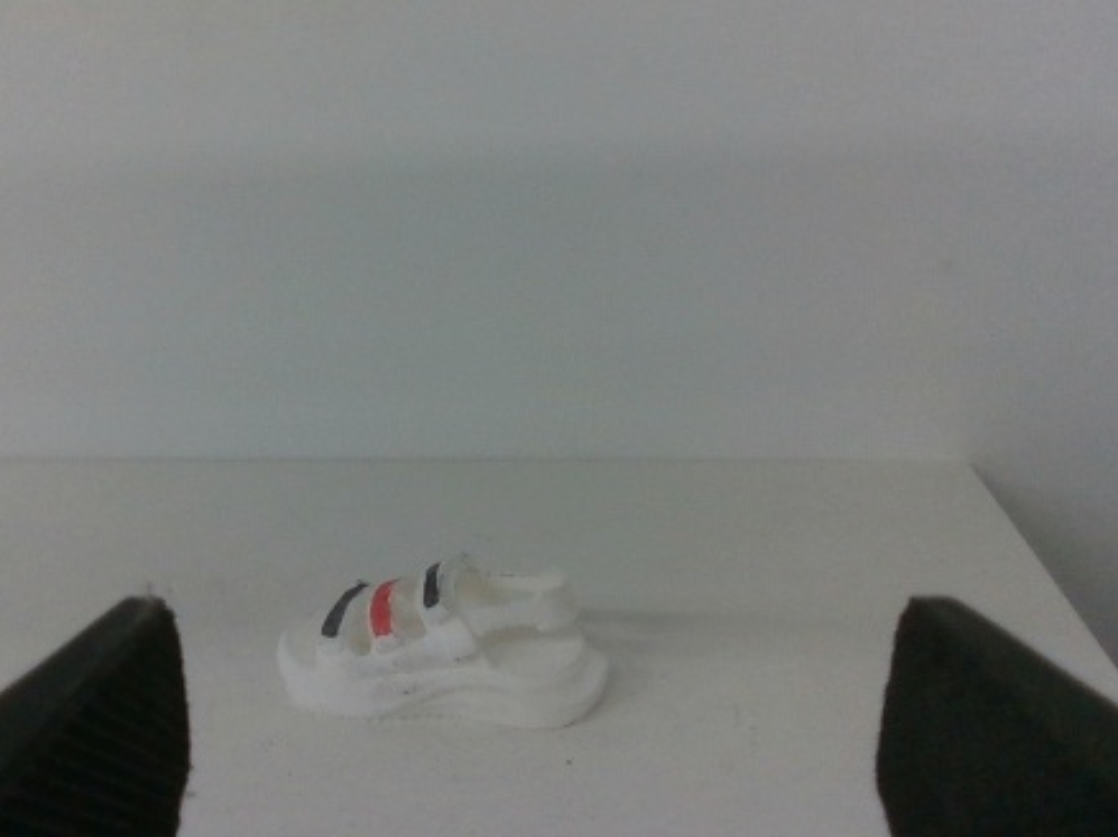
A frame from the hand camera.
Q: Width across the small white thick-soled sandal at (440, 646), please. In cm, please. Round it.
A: 6 centimeters
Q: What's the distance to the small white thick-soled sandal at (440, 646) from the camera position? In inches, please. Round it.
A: 17 inches
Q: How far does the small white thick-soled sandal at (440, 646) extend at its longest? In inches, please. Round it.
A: 5 inches
